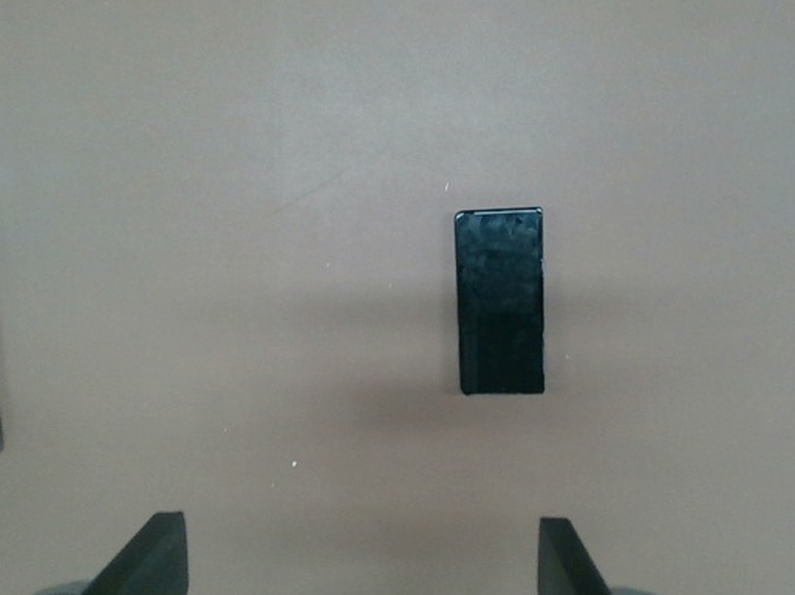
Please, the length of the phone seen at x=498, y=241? Approx. 155 millimetres.
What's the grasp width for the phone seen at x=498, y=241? Approx. 69 millimetres.
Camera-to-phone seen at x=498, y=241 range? Approx. 489 millimetres.
